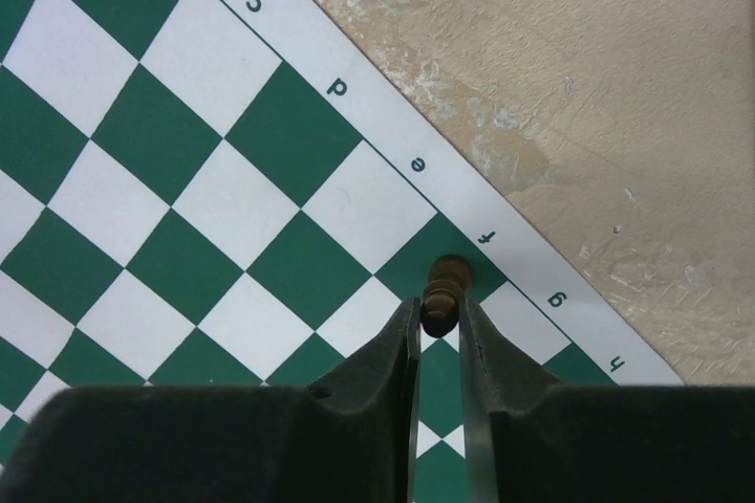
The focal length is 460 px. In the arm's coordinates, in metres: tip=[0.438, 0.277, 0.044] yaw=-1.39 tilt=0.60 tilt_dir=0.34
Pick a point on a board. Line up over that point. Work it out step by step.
Board: pixel (180, 211)
Where the gripper would land: (439, 305)
Error right in the picture ~ -0.103 m
Error up in the picture ~ 0.025 m
Picture right, in the arm's axes = (cos(yaw), sin(yaw)) = (cos(-1.39), sin(-1.39)) = (0.180, -0.984)
Picture up, in the arm's axes = (-sin(yaw), cos(yaw)) = (0.984, 0.180)
Move = error right * picture right + error up * picture up = -0.103 * (0.180, -0.984) + 0.025 * (0.984, 0.180) = (0.006, 0.106) m
New position = tip + move = (0.438, 0.277) + (0.006, 0.106) = (0.444, 0.383) m
Distance to move = sqrt(0.006**2 + 0.106**2) = 0.106 m
Lined up to begin with (within 0.02 m)? 0.106 >= 0.02, so no
